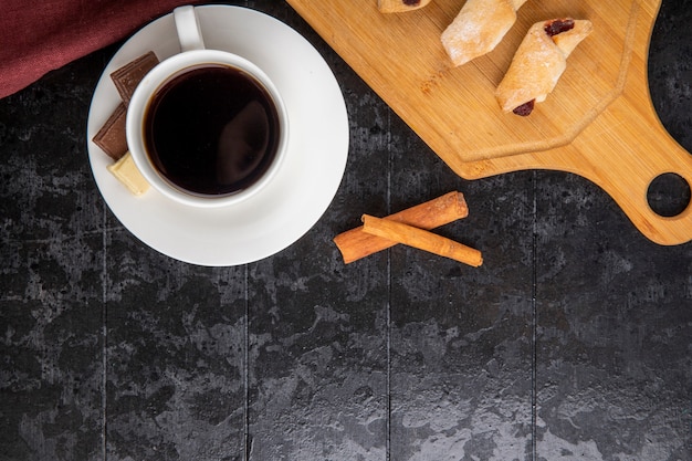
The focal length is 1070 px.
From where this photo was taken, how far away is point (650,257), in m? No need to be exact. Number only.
0.72
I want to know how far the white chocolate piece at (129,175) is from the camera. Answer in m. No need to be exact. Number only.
0.61
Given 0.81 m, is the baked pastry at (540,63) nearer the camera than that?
Yes.
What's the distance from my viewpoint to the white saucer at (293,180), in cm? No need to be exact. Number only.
62
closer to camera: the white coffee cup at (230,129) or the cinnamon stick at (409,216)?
white coffee cup
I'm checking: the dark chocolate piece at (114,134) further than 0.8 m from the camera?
No.
